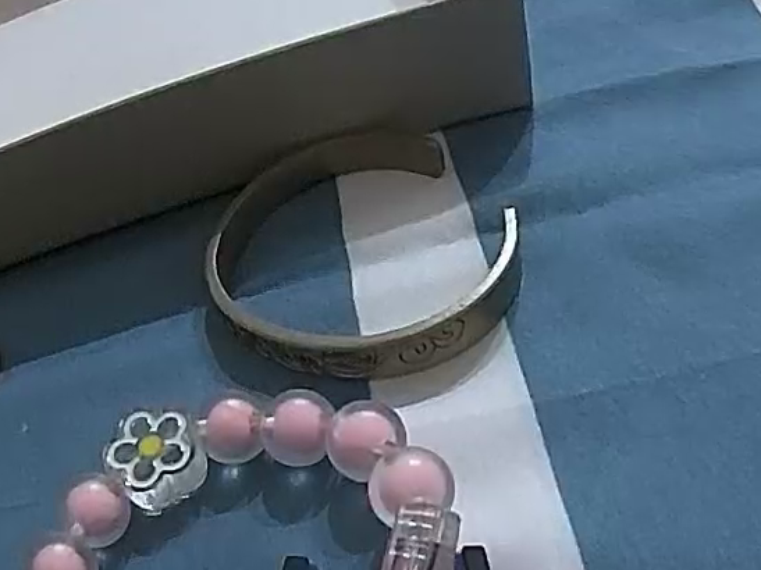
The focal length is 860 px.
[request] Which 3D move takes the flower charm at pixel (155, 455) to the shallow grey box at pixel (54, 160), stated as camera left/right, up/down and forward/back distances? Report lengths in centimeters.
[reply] Left: 3.7 cm, up: 6.4 cm and forward: 3.8 cm
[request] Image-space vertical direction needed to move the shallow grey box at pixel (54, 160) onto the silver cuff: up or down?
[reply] Down
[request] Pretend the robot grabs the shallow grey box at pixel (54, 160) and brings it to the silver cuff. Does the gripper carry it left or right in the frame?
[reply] Right
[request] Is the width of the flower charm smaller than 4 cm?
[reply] Yes
